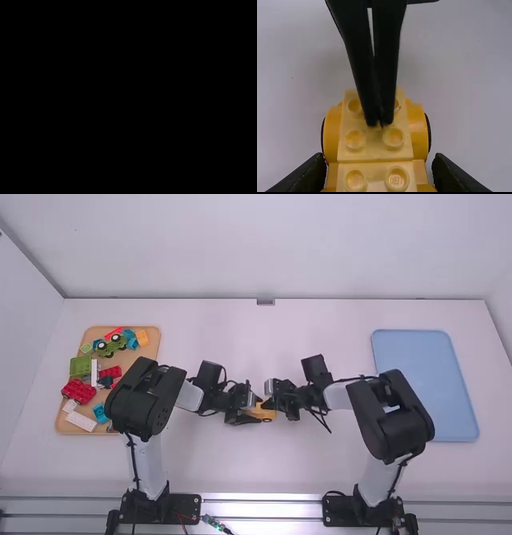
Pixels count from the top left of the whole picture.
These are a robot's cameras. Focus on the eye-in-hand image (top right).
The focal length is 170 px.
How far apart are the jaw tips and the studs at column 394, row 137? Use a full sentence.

Right now, the studs at column 394, row 137 is 2.6 cm from the gripper tips.

